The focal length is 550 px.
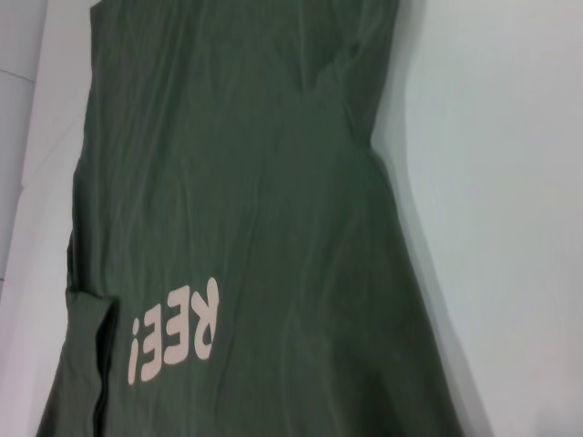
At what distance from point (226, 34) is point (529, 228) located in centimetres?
31.5

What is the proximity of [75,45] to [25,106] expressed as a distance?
0.284 meters

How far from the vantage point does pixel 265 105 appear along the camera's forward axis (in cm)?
36.2

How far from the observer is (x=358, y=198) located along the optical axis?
10.58 inches

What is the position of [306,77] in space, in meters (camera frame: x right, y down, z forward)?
(0.006, -0.085, 0.325)

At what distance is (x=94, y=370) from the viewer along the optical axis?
0.466 meters

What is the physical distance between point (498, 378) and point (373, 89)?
153 millimetres

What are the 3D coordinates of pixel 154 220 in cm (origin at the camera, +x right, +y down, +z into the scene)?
(-12.1, -0.1, 46.9)

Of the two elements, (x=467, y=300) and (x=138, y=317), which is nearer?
(x=467, y=300)

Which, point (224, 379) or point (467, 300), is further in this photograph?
point (224, 379)

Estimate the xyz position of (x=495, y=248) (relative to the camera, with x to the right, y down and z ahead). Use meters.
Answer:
(0.076, 0.010, 0.212)

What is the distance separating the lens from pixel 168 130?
490 mm

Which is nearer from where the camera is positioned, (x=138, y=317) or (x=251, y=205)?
(x=251, y=205)

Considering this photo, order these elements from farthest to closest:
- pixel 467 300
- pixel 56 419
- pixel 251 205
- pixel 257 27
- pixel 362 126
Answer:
pixel 56 419 > pixel 257 27 > pixel 251 205 > pixel 362 126 > pixel 467 300

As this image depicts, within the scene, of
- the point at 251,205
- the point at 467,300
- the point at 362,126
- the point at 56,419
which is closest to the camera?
the point at 467,300

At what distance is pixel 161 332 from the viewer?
406mm

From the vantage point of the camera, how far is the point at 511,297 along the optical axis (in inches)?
7.96

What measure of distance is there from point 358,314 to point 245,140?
0.171 m

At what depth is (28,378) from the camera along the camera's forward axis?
69.2 cm

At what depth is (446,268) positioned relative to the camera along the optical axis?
22.7cm

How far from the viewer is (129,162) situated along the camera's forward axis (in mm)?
552

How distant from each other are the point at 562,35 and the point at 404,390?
0.150 meters

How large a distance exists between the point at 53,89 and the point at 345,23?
2.570 feet
